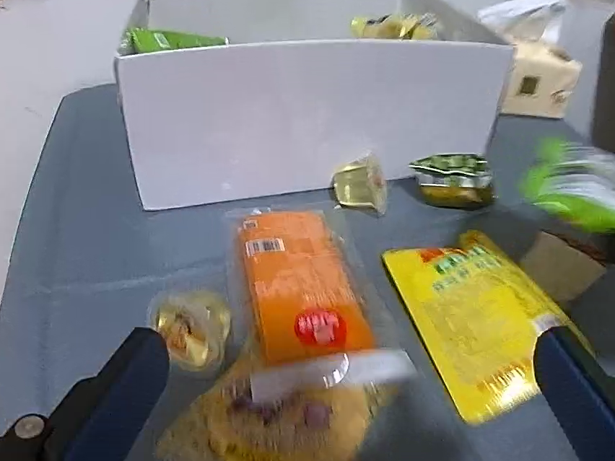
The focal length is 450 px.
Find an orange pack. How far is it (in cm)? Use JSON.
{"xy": [302, 287], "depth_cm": 23.6}
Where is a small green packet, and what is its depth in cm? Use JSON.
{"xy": [454, 179], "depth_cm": 32.2}
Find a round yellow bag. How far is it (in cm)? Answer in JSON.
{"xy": [270, 438], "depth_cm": 17.3}
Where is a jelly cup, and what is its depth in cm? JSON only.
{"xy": [190, 327], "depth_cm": 20.8}
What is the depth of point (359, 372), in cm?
19.3
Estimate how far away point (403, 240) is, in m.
0.309
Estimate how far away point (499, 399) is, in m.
0.210
